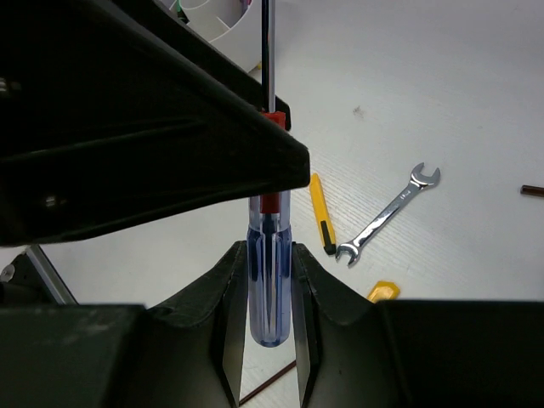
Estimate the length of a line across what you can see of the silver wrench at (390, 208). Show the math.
Physical span ≈ 13.4 cm
Edges: (337, 260), (425, 176)
Span in pixels = √((425 - 337)² + (260 - 176)²) = 122 px
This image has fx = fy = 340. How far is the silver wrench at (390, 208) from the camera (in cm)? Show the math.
Distance from the camera = focal length · physical span / span in pixels = 340 · 13.4 / 122 = 37.3 cm
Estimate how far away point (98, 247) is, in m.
0.494
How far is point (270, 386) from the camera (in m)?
0.340
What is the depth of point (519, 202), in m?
0.327
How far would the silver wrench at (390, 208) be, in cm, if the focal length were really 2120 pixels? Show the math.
Distance from the camera = focal length · physical span / span in pixels = 2120 · 13.4 / 122 = 232.9 cm
